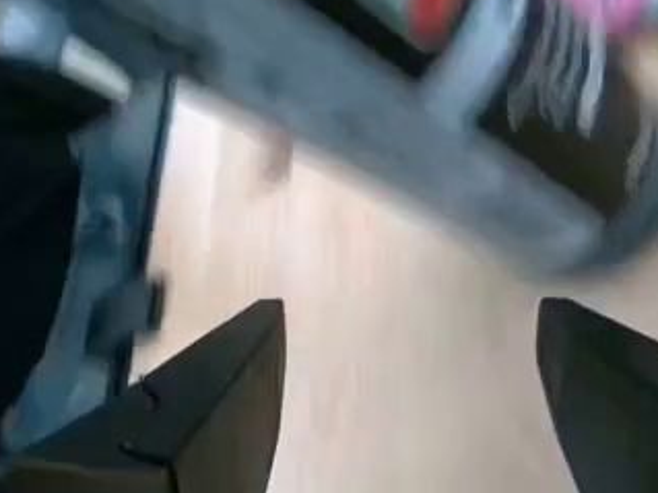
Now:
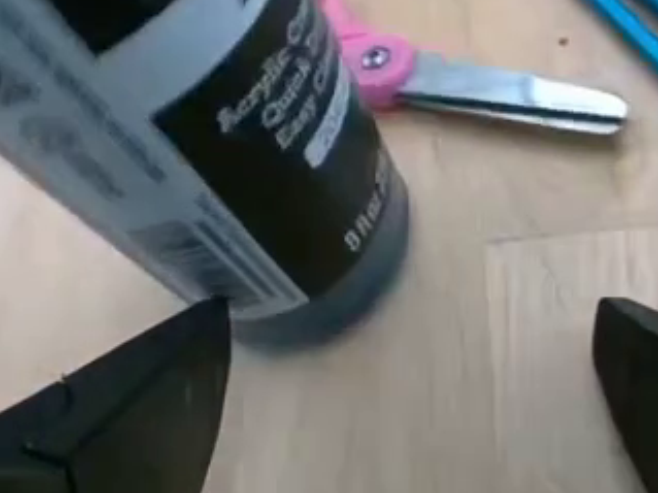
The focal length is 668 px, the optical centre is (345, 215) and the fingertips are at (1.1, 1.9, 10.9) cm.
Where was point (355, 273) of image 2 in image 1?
[636, 202]
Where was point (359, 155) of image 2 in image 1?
[623, 109]
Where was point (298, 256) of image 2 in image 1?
[587, 200]
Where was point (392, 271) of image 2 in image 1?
out of view
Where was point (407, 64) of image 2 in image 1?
out of view
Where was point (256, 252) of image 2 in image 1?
[547, 203]
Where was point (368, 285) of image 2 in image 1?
[651, 209]
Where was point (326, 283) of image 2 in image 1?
[612, 214]
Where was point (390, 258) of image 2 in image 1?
out of view
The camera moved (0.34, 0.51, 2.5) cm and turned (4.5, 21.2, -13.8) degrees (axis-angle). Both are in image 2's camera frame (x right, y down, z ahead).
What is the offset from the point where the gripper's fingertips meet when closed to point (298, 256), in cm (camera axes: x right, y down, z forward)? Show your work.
Same point in image 1: (587, 200)
Lens distortion: small
With the camera's turn undone = (587, 200) rotated by (-4.5, -21.2, 13.8) degrees = (323, 278)
Disparity in x = 323 - 298 = 25 px
Pixels from centre = 323 - 345 = -22 px
Depth = (focal length * move right - pixels from centre * move ahead) / disparity = (668 * 0.34 - (-22) * 2.5) / 25 = (227.12 - (-55)) / 25 = 282.12 / 25 = 11.3 cm
Right of the camera = (x - centre x) * depth / focal length = (298 - 345) * 11.3 / 668 = -0.8 cm
Down from the camera = (y - centre y) * depth / focal length = (256 - 215) * 11.3 / 668 = 0.7 cm
From the fingertips = (right, down, depth) - fingertips = (-0.8, 0.7, 11.3) - (1.1, 1.9, 10.9) = (-1.9, -1.2, 0.4) cm
Is that point where the fingertips would close? maybe
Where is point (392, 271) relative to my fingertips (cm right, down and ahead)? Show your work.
Same point in image 1: out of view, so can't triangulate
Depth by eye: about 13.6 cm
Right of the camera = (x - centre x) * depth / focal length = (392 - 345) * 13.6 / 668 = 1.0 cm
Down from the camera = (y - centre y) * depth / focal length = (271 - 215) * 13.6 / 668 = 1.1 cm
From the fingertips = (right, down, depth) - fingertips = (1.0, 1.1, 13.6) - (1.1, 1.9, 10.9) = (-0.1, -0.8, 2.7) cm
Is that point where the fingertips would close? no
